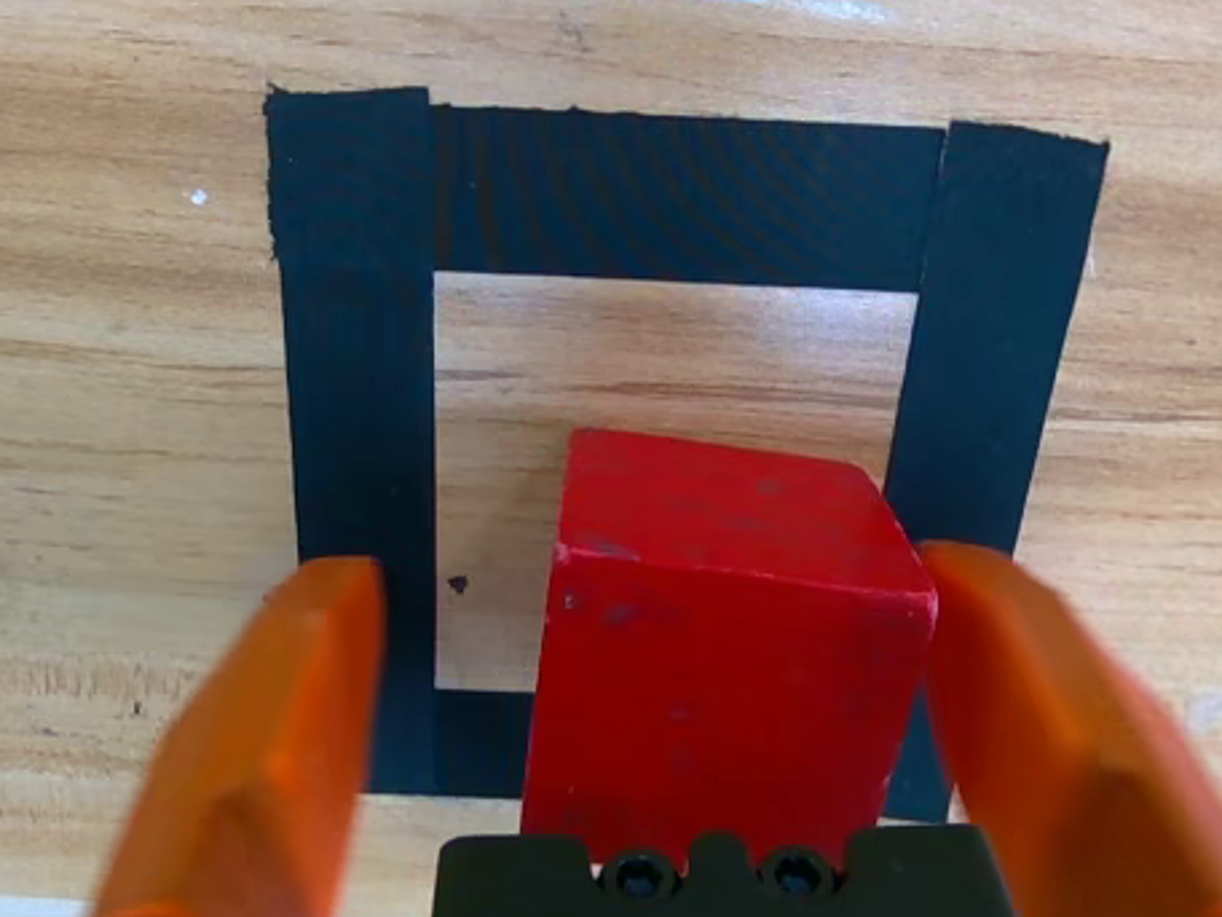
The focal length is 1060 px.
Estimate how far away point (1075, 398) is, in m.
0.14
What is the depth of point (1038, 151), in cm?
12.8
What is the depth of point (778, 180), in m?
0.13
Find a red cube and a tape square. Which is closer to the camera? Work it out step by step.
Red cube: at (730, 631), depth ≈ 10.6 cm
Tape square: at (679, 197), depth ≈ 13.1 cm
Comparison: 10.6 < 13.1
Answer: red cube
